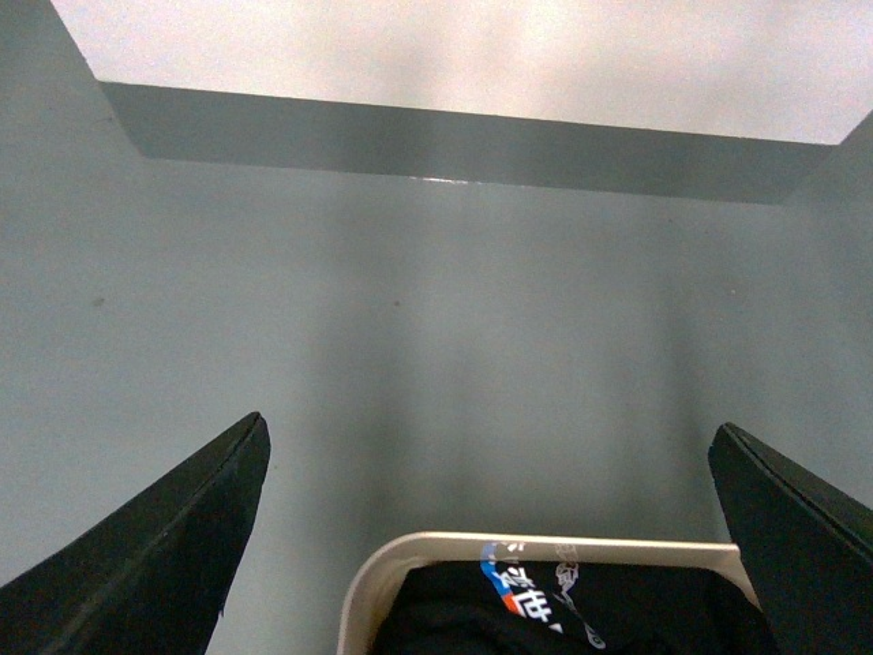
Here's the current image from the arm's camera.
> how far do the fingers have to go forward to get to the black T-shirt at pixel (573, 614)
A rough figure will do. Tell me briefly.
The black T-shirt at pixel (573, 614): 19cm.
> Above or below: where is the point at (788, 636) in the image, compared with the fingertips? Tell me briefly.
In the image, the point at (788, 636) is below the fingertips.
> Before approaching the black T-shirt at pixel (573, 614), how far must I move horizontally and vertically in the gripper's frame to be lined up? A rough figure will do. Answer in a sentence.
To center the black T-shirt at pixel (573, 614) on the tool axis, the gripper moves 10cm right and 35cm down.
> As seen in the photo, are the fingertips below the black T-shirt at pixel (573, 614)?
No.
